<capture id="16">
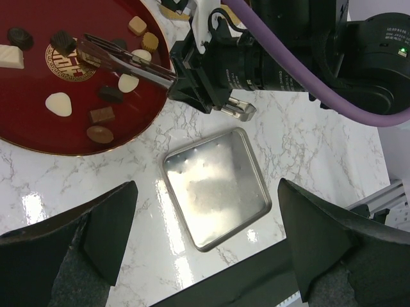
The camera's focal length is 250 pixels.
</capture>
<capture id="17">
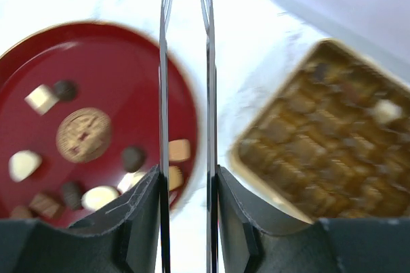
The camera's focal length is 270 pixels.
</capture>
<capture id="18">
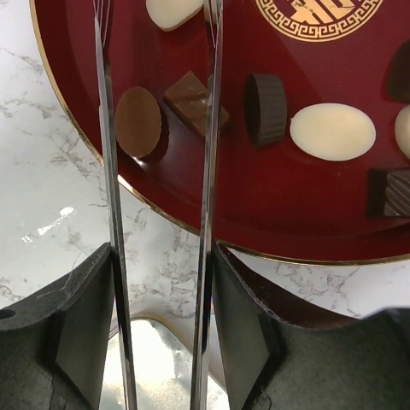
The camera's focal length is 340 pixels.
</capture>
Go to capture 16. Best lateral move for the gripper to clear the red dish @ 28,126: right.
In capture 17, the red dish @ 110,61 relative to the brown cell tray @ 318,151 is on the left.
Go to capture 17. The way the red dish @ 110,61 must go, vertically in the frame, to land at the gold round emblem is down.
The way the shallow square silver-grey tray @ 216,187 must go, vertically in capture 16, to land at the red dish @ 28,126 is up.
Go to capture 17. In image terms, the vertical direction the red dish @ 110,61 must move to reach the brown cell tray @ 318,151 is down.
